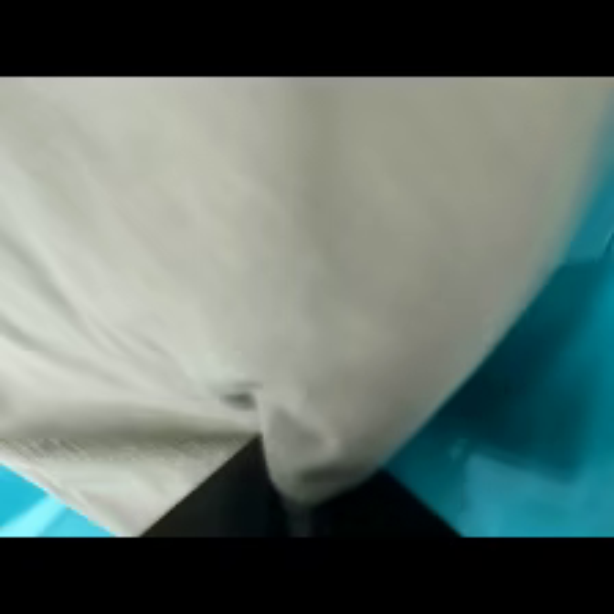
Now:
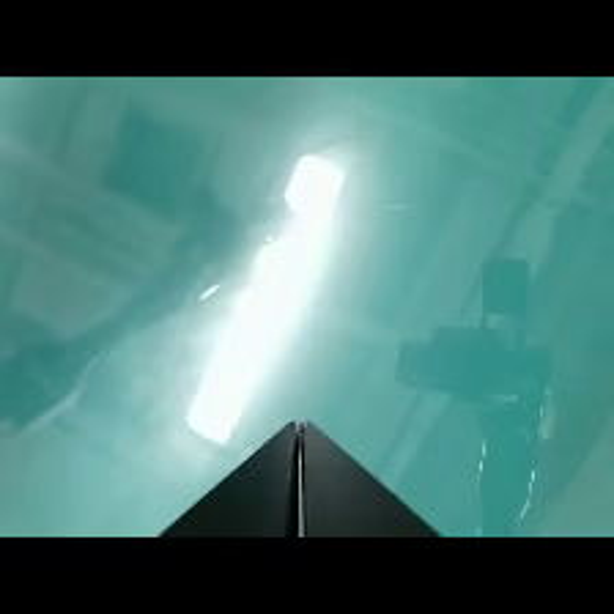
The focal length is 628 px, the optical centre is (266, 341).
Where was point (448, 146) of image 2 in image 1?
out of view
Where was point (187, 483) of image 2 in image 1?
out of view
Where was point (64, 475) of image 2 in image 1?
out of view
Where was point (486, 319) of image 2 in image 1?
out of view
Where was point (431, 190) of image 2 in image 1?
out of view
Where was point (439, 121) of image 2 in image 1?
out of view
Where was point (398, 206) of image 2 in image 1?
out of view
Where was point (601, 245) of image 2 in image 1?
out of view
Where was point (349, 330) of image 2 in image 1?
out of view
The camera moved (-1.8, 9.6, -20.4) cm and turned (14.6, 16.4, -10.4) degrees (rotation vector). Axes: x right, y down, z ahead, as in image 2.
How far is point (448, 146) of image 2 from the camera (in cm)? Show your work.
In image 1: out of view, so can't triangulate
Estimated depth ≈ 31.2 cm
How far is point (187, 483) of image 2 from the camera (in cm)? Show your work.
In image 1: out of view, so can't triangulate
Estimated depth ≈ 37.2 cm
